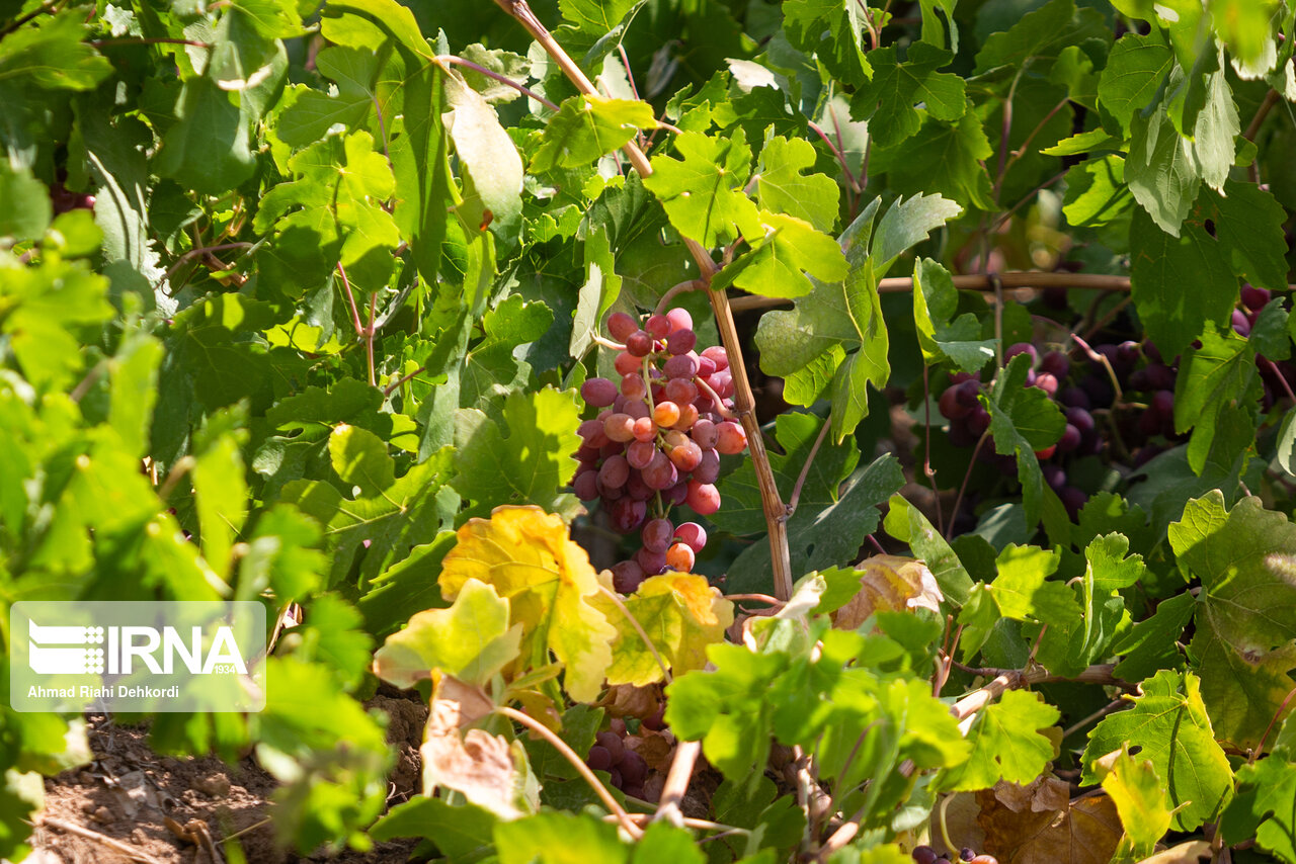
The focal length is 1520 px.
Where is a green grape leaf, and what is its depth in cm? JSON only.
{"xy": [1169, 747], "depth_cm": 88.1}
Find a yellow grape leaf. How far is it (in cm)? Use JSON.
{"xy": [537, 591], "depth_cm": 76.8}
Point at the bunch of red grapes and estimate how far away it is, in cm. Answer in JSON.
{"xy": [657, 440], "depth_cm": 90.7}
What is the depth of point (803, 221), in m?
0.87
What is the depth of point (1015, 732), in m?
0.81
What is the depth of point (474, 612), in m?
0.72
